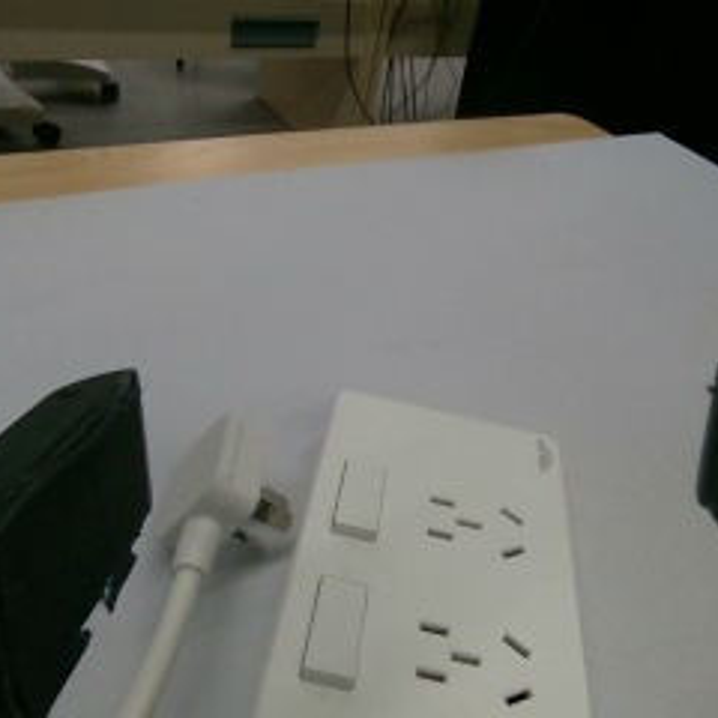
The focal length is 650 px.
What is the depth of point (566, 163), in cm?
52.2
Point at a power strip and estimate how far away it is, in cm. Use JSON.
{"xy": [429, 626], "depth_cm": 17.8}
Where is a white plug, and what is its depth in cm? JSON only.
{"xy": [216, 501], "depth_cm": 18.6}
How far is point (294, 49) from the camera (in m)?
1.505
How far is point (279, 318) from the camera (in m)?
0.307
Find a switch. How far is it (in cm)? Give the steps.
Location: (330, 650)
Opposite edges: (326, 683), (348, 580)
Size in the image = sqrt((348 - 326)**2 + (683 - 580)**2) = 105 px
Physical size ~ 2.8 cm
Distance from the camera = focal length * physical size / size in the image = 650 * 2.8 / 105 = 17.3 cm
